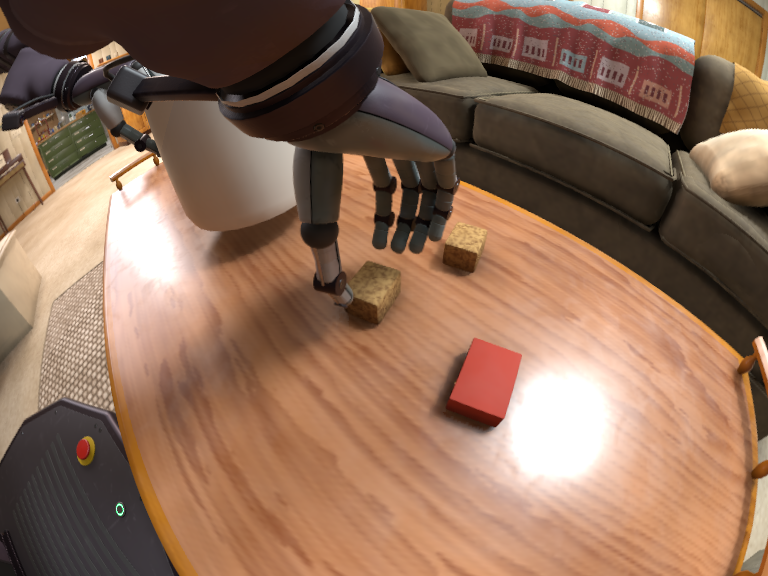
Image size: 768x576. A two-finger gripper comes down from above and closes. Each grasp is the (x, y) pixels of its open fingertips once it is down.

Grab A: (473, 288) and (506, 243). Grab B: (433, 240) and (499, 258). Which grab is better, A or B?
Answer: B

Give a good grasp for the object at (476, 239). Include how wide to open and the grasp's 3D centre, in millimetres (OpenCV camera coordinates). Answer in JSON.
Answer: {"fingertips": [[439, 244], [490, 261]], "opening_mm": 56, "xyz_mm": [84, -37, 305]}

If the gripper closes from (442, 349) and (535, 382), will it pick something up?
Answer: Yes

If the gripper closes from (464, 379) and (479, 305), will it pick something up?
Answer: No

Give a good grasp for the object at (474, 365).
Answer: [[444, 370], [521, 398]]

